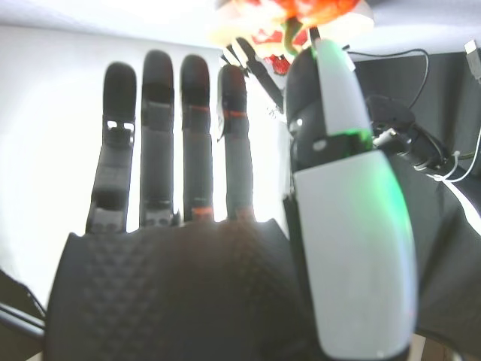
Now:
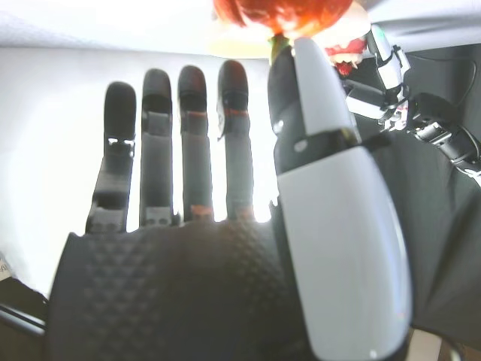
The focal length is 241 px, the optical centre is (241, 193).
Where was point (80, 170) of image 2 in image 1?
[72, 158]
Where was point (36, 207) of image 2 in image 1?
[24, 195]
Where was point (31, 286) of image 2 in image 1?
[16, 279]
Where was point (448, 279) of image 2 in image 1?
[434, 281]
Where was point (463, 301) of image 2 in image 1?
[448, 302]
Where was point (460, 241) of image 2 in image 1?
[447, 244]
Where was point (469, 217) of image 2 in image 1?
[456, 221]
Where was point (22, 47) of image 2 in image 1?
[15, 25]
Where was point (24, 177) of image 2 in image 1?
[12, 163]
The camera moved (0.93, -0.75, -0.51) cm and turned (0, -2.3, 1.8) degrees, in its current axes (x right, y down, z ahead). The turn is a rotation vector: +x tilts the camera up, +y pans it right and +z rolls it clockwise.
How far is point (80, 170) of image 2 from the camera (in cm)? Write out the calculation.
Same point in image 1: (72, 158)
Lens distortion: too large to triangulate
Depth ≈ 32.5 cm
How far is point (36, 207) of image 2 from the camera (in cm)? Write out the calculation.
Same point in image 1: (24, 195)
Lens distortion: too large to triangulate
Depth ≈ 29.5 cm
